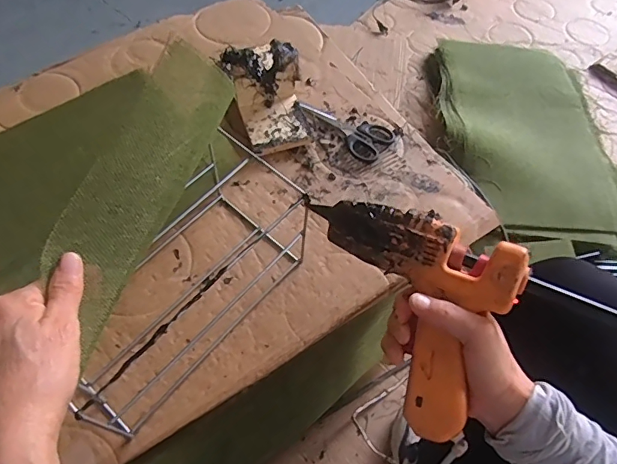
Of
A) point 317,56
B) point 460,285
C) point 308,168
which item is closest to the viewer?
point 460,285

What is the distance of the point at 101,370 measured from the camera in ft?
1.567

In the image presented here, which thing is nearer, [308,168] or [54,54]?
[308,168]

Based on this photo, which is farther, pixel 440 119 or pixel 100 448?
pixel 440 119

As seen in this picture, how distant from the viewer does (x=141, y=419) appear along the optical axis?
0.457 metres

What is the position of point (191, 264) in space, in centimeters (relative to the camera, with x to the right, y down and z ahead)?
(-13.4, 3.7, 53.9)

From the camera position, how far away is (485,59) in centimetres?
117.7

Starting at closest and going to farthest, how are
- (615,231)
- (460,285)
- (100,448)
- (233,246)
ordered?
(460,285) → (100,448) → (233,246) → (615,231)

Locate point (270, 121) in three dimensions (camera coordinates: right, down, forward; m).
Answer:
(-0.050, -0.147, 0.629)

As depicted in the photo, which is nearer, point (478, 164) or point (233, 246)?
point (233, 246)

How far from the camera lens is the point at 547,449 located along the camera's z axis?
0.342 meters

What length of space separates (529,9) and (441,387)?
1385 mm

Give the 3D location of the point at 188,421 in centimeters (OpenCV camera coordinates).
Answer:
(-11.7, 18.4, 45.8)

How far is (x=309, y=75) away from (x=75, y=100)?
1.098ft

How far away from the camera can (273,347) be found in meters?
0.492

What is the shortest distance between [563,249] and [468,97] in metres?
0.419

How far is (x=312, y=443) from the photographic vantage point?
0.750m

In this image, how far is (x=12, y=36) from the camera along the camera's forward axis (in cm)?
126.2

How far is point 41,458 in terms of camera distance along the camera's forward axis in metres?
0.237

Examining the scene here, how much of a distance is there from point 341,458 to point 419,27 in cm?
111.7

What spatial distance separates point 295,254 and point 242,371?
144 millimetres

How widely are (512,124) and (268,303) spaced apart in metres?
0.790

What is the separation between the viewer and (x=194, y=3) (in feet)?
4.391
